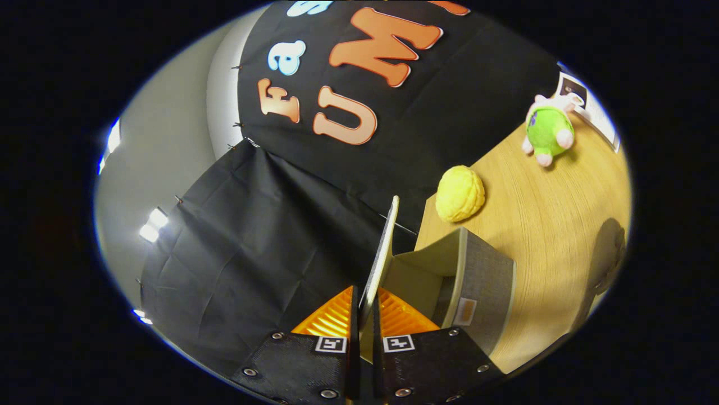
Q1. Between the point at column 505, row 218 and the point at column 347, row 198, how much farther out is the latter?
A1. Around 767 mm.

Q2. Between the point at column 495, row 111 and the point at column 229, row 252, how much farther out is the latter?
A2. Around 361 mm.

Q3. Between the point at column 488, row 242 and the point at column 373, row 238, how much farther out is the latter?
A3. Around 661 mm.

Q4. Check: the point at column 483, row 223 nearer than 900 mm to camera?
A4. Yep.

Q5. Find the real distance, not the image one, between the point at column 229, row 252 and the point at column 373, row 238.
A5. Around 818 mm.

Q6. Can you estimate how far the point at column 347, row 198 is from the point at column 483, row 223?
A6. Around 814 mm.

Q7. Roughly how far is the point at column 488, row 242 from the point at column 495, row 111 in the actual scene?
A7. Around 492 mm.

